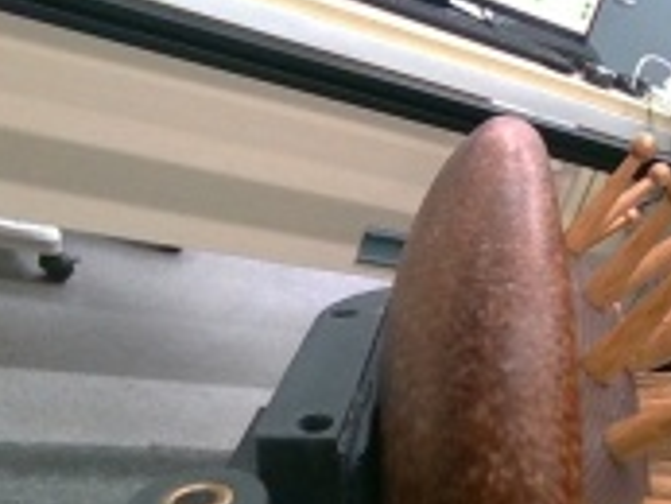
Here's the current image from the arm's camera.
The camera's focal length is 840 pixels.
> depth check: the spot at pixel (188, 273) vs the spot at pixel (409, 207), which is farther
It would be the spot at pixel (188, 273).
> Which one is more distant from the lens: the spot at pixel (226, 331) or the spot at pixel (564, 83)?
The farther one is the spot at pixel (226, 331).
> How much distance separates the camera from the spot at pixel (347, 242), in m?
Around 1.41 m.
> I'm wondering how far the spot at pixel (21, 381) is from the spot at pixel (226, 331). Measure in m.
Straight line: 0.44 m.
> distance from camera to the spot at pixel (79, 91), in m?
It's about 1.21 m away.
